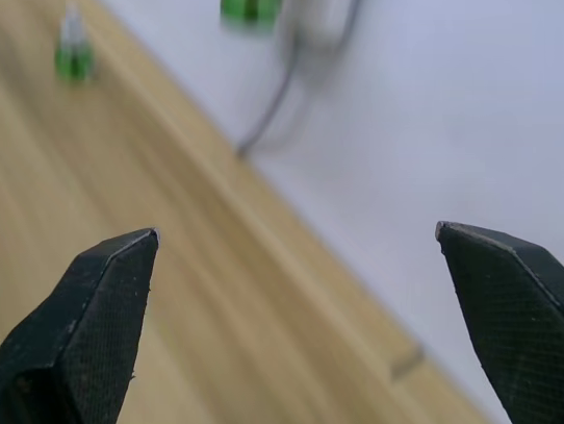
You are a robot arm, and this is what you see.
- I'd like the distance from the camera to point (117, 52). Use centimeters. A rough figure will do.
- 50 cm
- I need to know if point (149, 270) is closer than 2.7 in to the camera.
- nope
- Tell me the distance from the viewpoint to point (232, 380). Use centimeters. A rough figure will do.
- 29 cm
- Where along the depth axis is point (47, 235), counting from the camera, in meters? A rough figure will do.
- 0.33 m
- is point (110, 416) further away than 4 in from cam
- nope
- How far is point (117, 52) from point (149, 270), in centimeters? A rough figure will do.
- 49 cm
